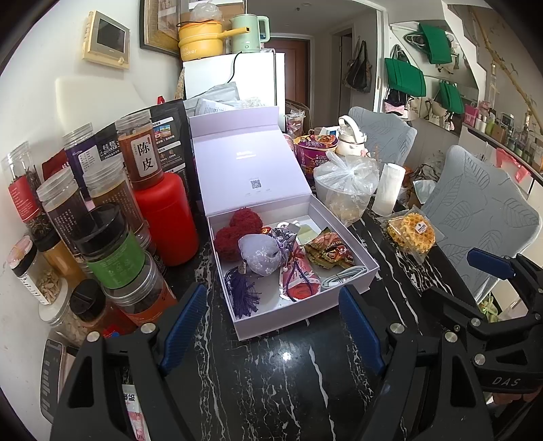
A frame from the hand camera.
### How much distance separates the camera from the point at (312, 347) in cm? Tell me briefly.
It's about 25 cm away.

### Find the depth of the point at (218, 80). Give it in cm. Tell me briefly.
Roughly 80 cm from the viewpoint.

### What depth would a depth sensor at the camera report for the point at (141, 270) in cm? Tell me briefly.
About 21 cm from the camera.

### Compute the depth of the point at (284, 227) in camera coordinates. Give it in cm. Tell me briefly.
About 39 cm.

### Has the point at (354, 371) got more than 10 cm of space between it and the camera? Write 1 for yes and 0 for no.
1

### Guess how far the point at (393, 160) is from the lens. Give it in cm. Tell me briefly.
It's roughly 64 cm from the lens.

